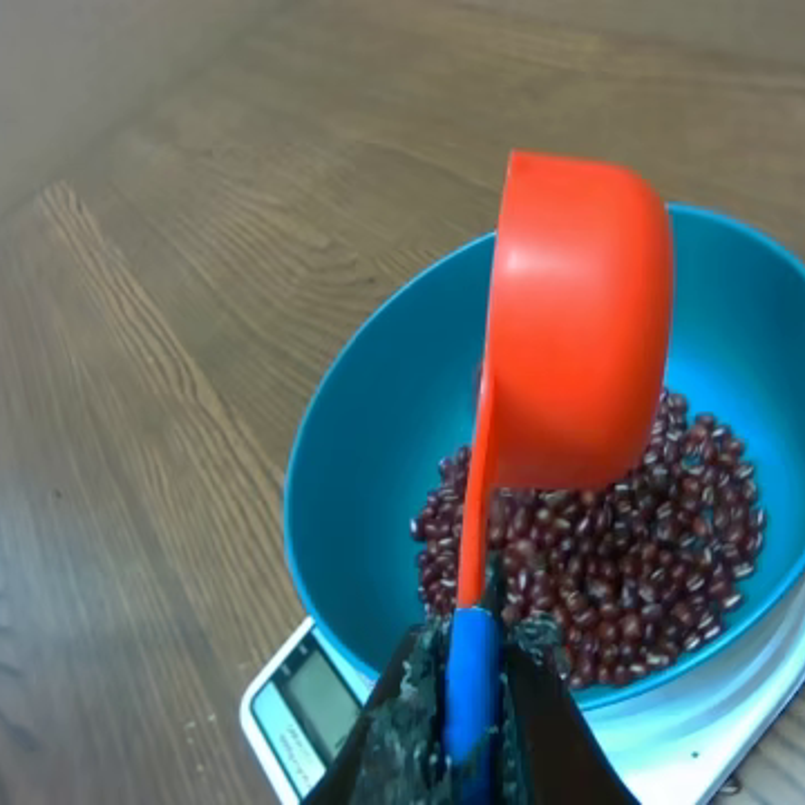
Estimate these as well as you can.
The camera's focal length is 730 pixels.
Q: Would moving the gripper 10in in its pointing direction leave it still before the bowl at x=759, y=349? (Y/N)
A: N
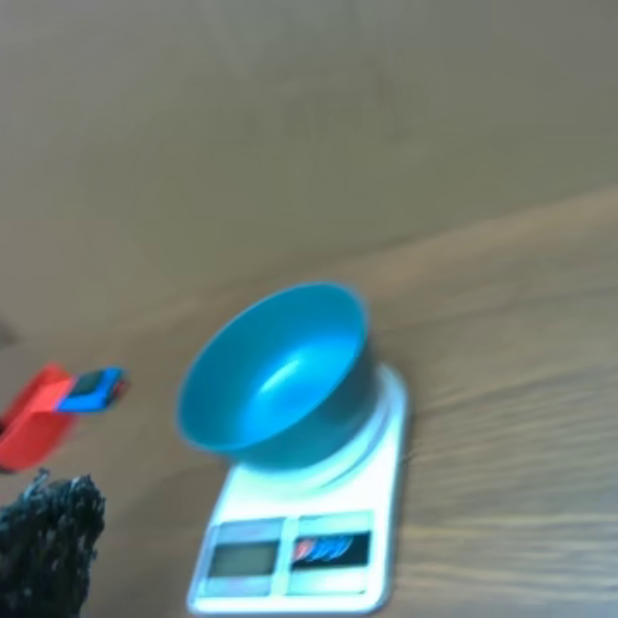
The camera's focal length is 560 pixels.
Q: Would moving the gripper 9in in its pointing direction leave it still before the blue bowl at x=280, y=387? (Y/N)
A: Y
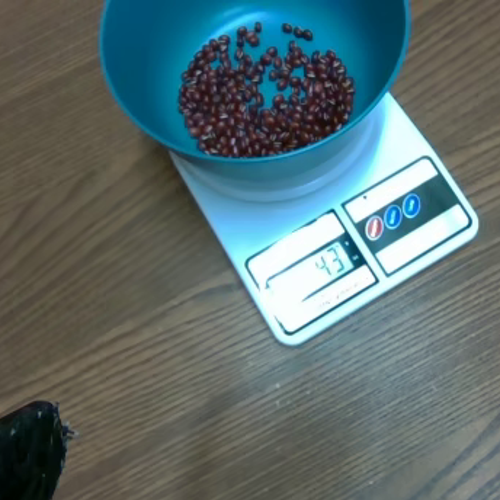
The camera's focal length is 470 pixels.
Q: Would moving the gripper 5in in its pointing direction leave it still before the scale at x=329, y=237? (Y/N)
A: Y
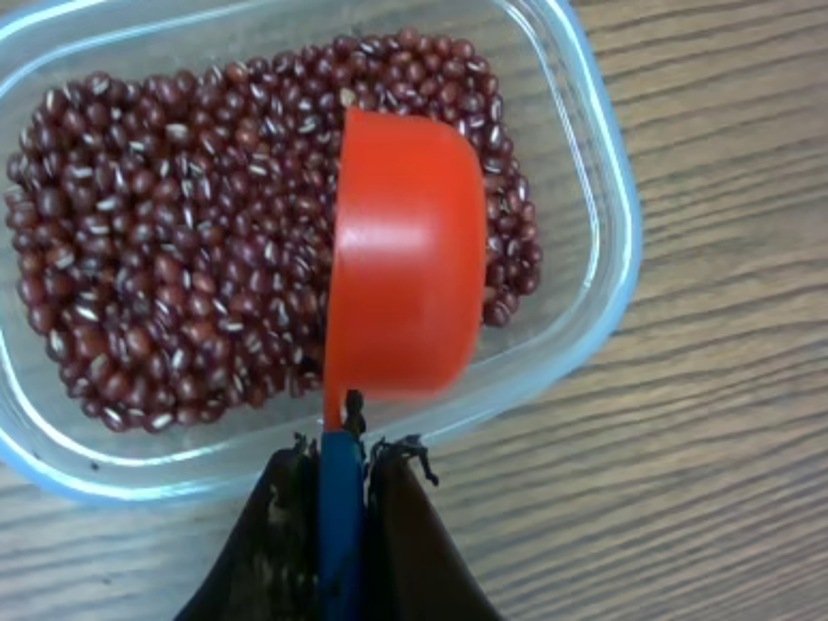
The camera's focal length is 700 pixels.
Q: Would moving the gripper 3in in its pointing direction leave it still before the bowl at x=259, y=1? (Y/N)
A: Y
